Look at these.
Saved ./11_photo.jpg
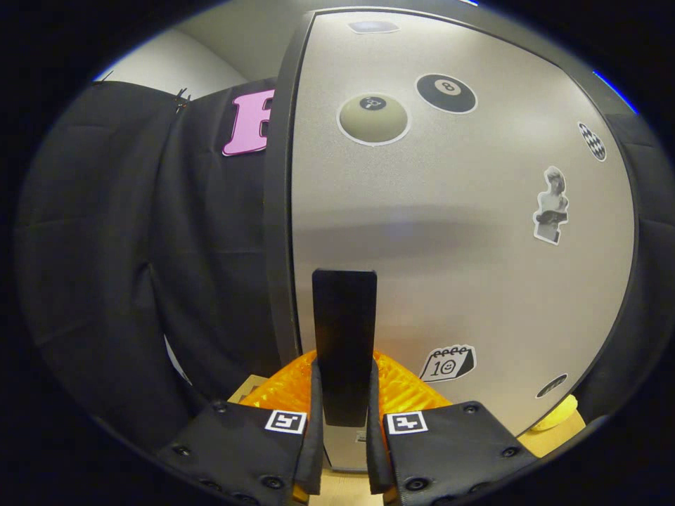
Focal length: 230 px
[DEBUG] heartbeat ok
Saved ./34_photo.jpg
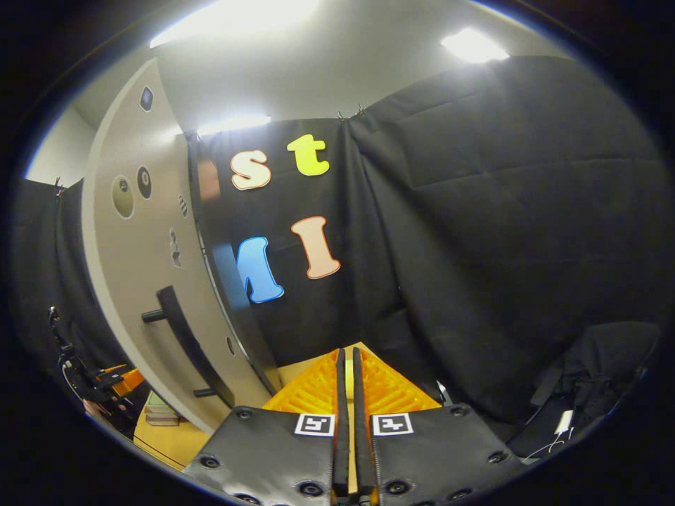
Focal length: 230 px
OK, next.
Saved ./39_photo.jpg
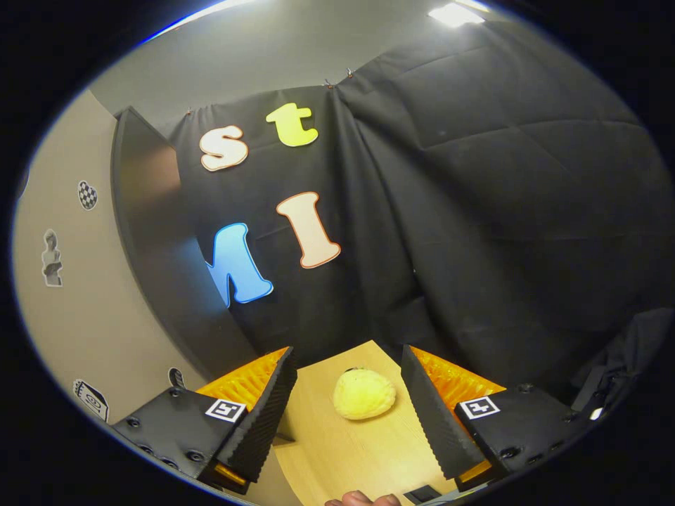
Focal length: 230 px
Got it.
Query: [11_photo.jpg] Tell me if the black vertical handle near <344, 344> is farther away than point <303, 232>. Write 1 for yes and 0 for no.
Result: 0
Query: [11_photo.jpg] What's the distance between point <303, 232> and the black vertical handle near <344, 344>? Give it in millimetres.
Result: Around 78 millimeters.
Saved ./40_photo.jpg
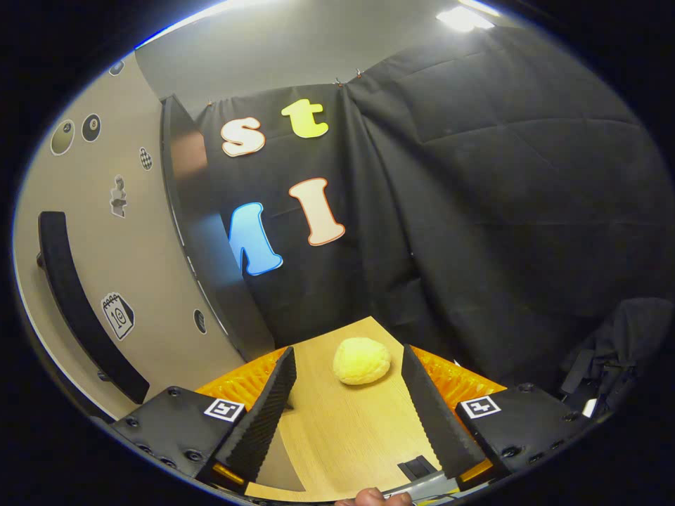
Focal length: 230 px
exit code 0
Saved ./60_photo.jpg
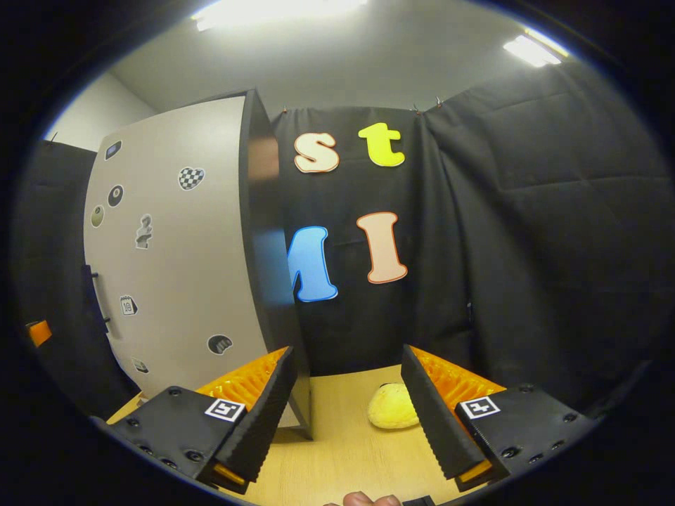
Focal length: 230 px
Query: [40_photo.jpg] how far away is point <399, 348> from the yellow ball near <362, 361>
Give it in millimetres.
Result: Around 197 millimeters.
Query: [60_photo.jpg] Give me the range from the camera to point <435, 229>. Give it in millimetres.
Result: Around 846 millimeters.
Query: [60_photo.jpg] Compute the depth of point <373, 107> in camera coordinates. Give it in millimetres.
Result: Around 928 millimeters.
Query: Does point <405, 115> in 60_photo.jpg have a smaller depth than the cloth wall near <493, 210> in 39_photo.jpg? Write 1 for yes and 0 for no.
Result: 0
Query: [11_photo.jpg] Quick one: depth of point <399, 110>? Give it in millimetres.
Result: Around 114 millimeters.
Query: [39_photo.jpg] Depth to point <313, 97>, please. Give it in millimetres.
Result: Around 834 millimeters.
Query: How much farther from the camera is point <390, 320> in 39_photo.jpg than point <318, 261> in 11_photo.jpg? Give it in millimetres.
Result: 723 millimeters.
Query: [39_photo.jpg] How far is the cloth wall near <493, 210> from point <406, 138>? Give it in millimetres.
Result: Around 410 millimeters.
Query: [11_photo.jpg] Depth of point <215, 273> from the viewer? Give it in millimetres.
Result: Around 530 millimeters.
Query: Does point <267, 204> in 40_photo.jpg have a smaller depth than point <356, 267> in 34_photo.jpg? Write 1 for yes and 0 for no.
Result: 1
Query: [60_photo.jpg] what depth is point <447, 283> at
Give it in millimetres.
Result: Around 813 millimeters.
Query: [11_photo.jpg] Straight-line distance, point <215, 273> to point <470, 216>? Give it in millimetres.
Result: Around 581 millimeters.
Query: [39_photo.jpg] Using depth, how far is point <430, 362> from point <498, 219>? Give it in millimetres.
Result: Around 603 millimeters.
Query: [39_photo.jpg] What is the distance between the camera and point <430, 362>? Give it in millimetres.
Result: Around 112 millimeters.
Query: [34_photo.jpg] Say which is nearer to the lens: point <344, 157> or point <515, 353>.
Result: Point <515, 353>.
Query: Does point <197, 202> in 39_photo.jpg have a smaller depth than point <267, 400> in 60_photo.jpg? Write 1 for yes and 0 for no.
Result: 0
